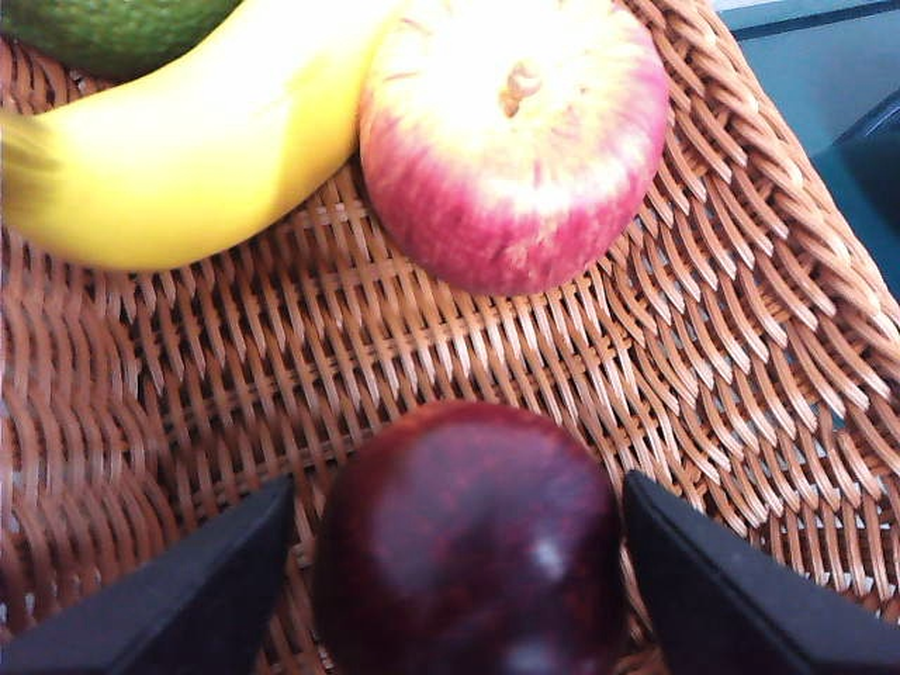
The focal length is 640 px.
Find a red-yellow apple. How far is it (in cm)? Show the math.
Pixel: (513, 134)
Edges: (360, 148), (663, 148)
Size in pixels = 663 − 360 = 303 px
Actual size ≈ 6.4 cm
Depth = focal length × actual size ÷ size in pixels = 640 × 6.4 ÷ 303 = 13.5 cm
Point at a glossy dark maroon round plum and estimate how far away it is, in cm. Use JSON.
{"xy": [471, 540], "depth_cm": 10.1}
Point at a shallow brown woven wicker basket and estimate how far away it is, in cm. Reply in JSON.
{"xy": [464, 366], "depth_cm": 17.6}
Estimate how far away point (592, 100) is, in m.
0.128
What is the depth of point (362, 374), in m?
0.171
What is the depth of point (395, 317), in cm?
17.7
